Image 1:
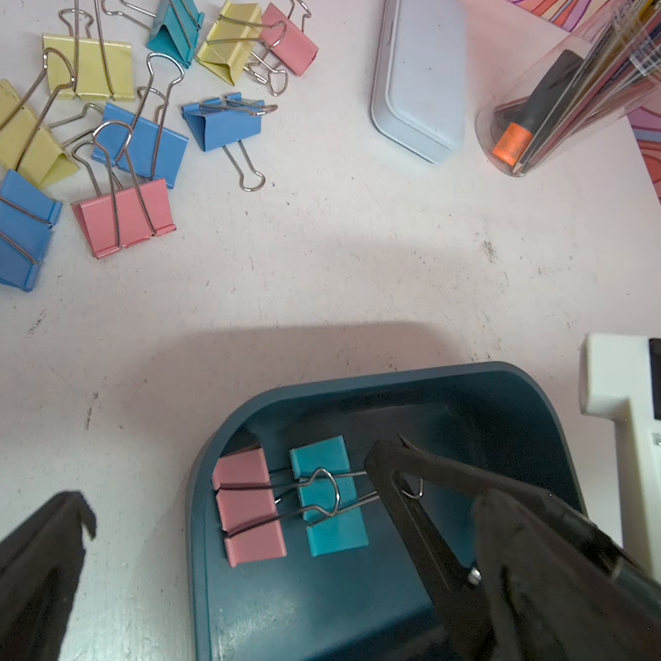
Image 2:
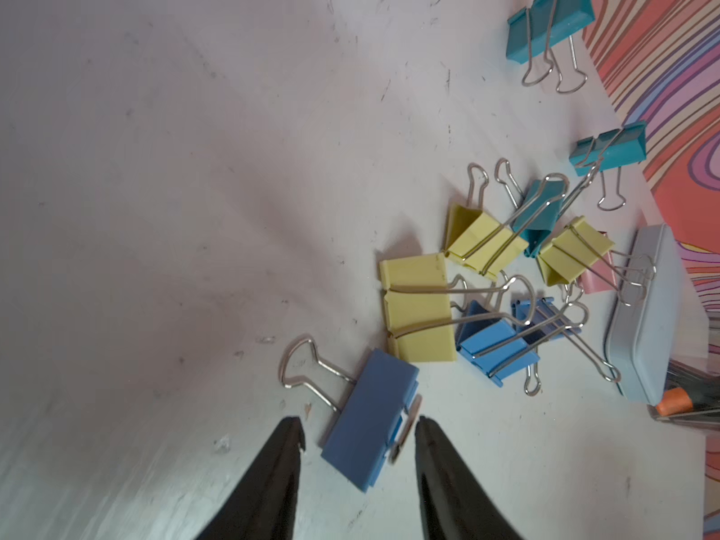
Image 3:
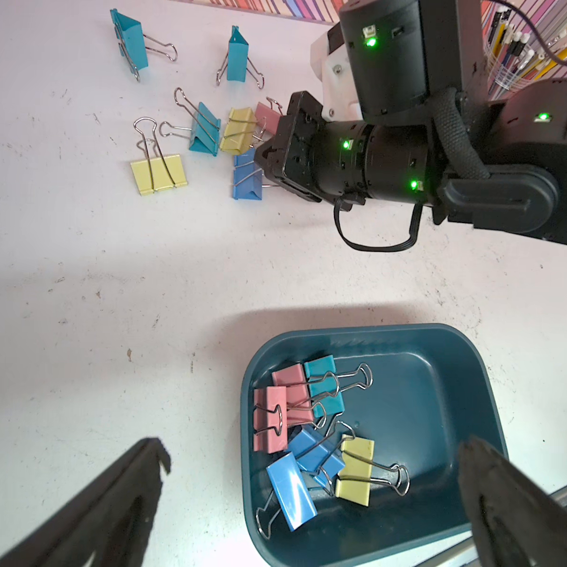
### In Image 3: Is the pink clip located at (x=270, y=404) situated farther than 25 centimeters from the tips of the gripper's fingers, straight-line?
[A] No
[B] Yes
[A]

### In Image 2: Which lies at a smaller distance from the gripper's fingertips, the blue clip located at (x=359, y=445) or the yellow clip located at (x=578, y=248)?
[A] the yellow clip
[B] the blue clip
[B]

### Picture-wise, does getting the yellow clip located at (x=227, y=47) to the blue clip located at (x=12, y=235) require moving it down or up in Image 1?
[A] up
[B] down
[B]

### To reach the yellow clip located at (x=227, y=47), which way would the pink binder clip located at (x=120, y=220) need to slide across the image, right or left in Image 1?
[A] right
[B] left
[A]

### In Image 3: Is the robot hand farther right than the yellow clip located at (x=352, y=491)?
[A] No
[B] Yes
[A]

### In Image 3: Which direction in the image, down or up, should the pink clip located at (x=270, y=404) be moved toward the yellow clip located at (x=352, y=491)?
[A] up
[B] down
[B]

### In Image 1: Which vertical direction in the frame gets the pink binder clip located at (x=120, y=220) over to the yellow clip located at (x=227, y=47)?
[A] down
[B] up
[B]

